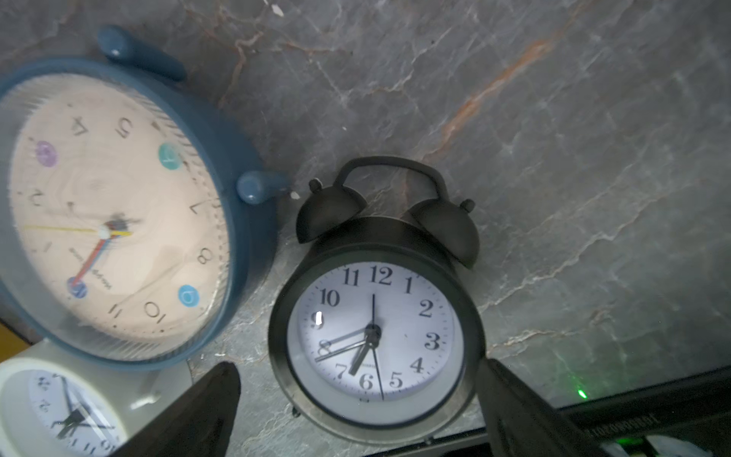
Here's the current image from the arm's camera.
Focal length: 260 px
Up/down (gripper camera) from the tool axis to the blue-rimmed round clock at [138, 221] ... Up
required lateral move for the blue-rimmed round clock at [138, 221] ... Left
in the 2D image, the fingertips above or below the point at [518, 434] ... Above
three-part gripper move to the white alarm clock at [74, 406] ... Left: 15.2 cm, then down: 5.3 cm, then forward: 1.8 cm
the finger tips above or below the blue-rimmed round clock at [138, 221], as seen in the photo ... Below
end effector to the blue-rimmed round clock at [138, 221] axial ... 3.7 cm
